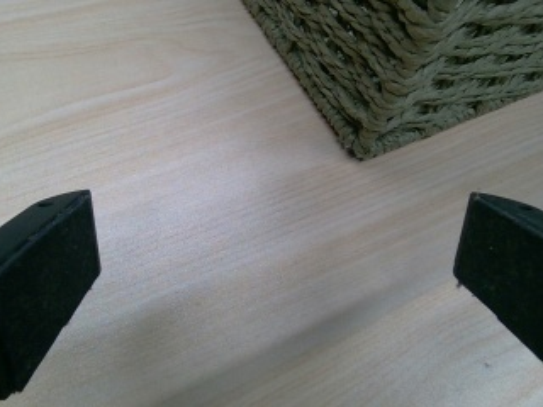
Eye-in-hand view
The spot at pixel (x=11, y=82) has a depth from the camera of 15.0 cm.
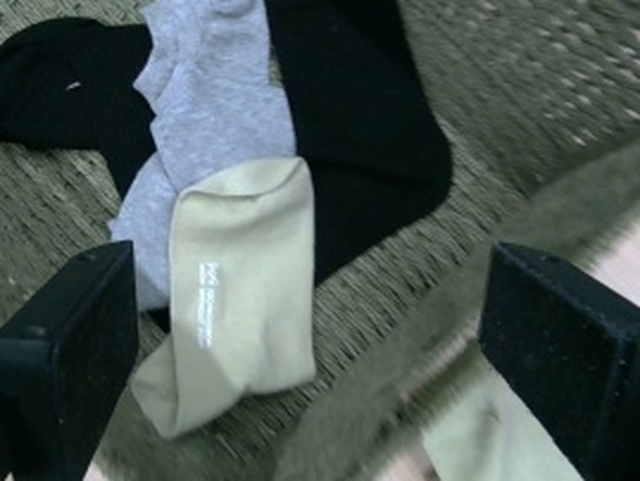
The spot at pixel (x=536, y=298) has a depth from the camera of 8.9 cm.
